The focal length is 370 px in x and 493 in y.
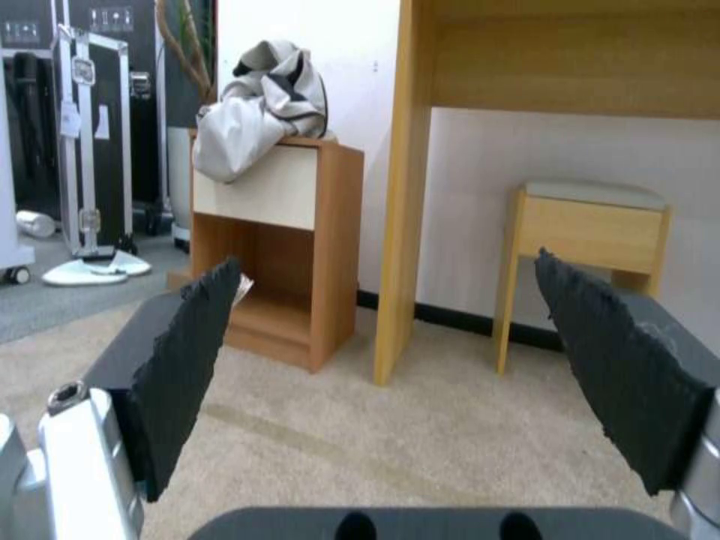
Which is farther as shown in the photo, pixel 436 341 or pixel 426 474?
pixel 436 341

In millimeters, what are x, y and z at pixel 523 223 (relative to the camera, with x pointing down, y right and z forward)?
(-89, 414, 931)

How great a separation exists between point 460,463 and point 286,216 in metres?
0.559

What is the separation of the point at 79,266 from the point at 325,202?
1.119 m

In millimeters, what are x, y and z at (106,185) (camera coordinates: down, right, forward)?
(-275, -1108, 1571)

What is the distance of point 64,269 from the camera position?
1338 millimetres

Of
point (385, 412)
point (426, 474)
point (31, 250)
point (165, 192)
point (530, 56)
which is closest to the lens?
point (426, 474)

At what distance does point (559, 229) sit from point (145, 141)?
81.73 inches

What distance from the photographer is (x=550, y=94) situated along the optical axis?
1030mm

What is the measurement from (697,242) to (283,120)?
1.169 meters

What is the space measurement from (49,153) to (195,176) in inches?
62.90

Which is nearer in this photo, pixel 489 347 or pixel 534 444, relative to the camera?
pixel 534 444

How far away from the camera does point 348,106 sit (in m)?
1.332

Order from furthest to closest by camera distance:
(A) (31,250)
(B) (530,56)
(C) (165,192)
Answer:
(C) (165,192) → (A) (31,250) → (B) (530,56)

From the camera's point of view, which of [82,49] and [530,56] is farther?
[82,49]

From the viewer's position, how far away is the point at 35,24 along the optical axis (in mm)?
2126

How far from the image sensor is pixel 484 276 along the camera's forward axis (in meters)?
1.231

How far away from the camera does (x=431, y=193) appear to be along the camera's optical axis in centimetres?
126.7

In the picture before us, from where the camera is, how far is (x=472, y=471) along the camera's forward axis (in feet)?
2.158

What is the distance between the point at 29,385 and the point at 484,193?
124.7cm

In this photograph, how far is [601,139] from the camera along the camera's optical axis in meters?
1.085

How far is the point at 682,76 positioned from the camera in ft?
3.048

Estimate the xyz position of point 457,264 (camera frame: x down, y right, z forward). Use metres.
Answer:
(-0.015, 0.329, 1.257)
